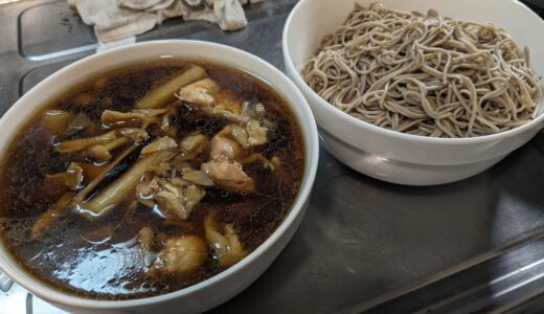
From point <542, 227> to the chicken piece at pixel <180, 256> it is 26.4cm.
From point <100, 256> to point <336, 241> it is 16.6cm.
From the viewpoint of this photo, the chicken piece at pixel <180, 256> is 37.7cm away.
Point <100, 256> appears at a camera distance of 38.1cm.
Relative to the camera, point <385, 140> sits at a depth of 42.1cm.
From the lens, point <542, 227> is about 46.3cm away.
